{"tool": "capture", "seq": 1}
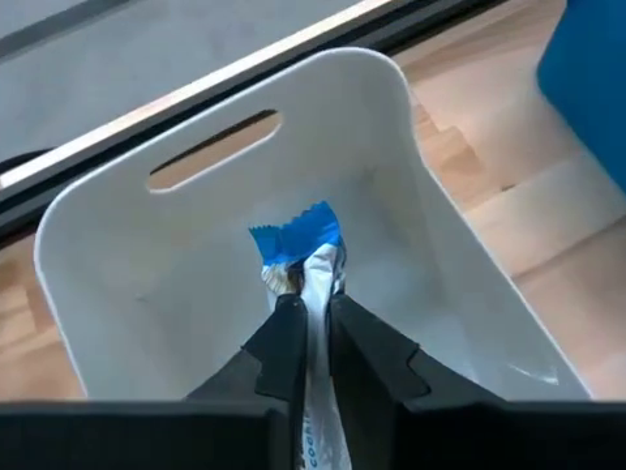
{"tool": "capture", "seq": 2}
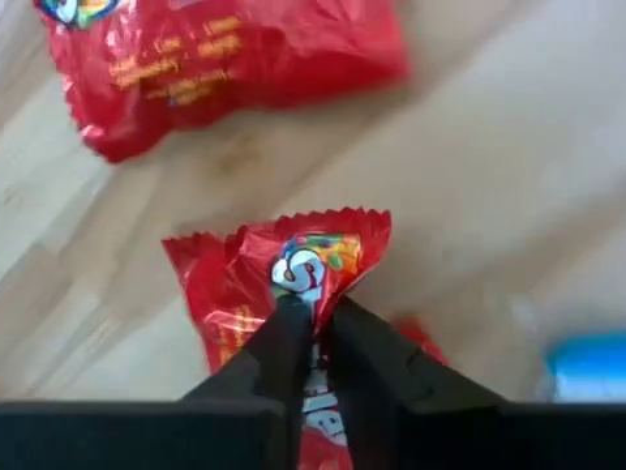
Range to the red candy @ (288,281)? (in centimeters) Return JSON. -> {"answer_cm": 10.2}
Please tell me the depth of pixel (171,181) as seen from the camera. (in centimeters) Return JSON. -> {"answer_cm": 11.3}
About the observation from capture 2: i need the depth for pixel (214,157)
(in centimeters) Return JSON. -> {"answer_cm": 10.9}
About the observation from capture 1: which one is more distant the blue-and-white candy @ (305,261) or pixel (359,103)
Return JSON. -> {"answer": "pixel (359,103)"}
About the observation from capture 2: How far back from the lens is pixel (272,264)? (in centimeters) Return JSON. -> {"answer_cm": 10.4}
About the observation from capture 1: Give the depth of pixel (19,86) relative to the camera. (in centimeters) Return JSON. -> {"answer_cm": 119.3}
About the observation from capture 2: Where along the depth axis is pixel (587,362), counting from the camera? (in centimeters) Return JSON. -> {"answer_cm": 11.0}
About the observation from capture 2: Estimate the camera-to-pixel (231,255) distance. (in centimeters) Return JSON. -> {"answer_cm": 11.0}
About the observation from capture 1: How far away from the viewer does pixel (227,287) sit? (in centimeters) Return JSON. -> {"answer_cm": 19.9}
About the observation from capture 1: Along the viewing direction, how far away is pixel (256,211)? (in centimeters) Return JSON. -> {"answer_cm": 20.8}
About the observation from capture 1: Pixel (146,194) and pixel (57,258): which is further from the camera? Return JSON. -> {"answer": "pixel (146,194)"}
